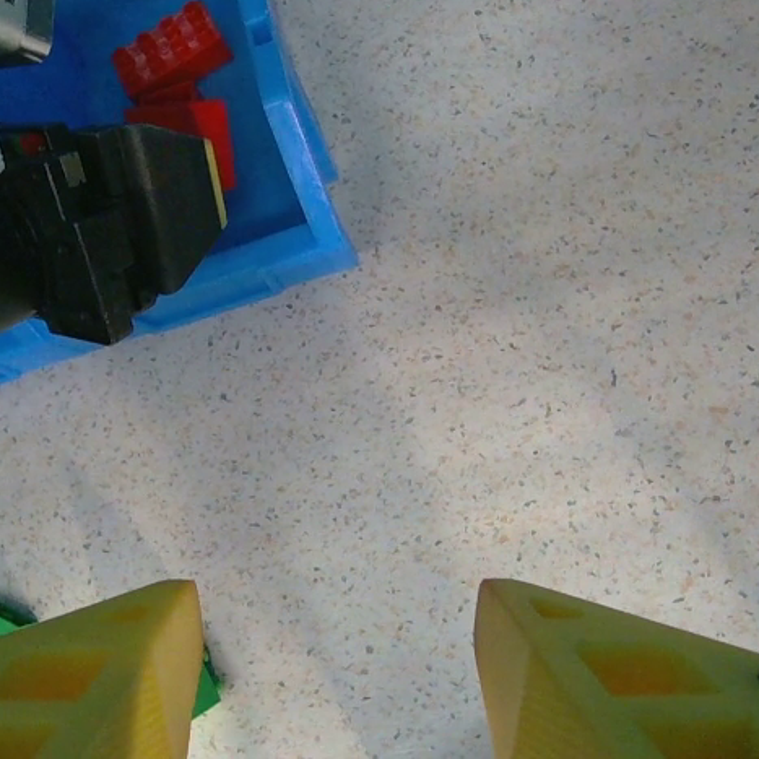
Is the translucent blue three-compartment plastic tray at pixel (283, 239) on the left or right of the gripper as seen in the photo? Pretty sure it's left.
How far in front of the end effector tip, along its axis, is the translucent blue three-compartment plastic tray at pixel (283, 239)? Roughly 21.2 centimeters ahead of the tips.
